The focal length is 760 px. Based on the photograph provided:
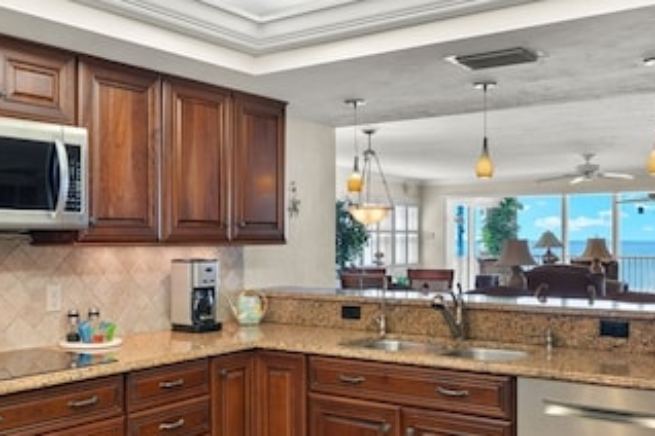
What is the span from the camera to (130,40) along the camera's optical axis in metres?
3.10

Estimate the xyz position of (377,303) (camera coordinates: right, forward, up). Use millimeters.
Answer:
(254, 3862, -437)

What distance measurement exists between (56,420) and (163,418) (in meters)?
0.52

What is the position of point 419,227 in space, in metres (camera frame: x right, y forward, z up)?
(1.70, 14.25, -0.18)

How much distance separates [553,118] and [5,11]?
5.40 metres

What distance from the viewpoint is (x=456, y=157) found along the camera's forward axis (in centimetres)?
1000

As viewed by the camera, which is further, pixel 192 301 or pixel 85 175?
pixel 192 301

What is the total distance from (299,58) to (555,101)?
1757 mm

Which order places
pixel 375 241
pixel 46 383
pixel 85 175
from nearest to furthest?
pixel 46 383
pixel 85 175
pixel 375 241

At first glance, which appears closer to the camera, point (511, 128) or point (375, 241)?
point (511, 128)

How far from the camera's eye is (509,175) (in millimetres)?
12641

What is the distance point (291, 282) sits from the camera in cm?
493

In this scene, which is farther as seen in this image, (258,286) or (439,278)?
(439,278)

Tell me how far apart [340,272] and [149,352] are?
4888 millimetres

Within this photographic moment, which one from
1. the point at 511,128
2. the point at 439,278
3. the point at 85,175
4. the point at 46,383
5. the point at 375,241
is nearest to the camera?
the point at 46,383

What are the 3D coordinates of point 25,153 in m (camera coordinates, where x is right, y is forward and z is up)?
(-1.16, 2.89, 0.25)

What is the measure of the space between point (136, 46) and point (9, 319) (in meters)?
1.30

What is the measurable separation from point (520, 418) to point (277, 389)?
116 cm

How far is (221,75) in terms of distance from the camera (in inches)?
147

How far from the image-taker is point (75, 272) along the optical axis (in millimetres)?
3534

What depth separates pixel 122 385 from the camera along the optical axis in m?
2.92

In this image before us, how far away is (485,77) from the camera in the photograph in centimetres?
380

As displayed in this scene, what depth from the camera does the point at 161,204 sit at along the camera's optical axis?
11.7 ft
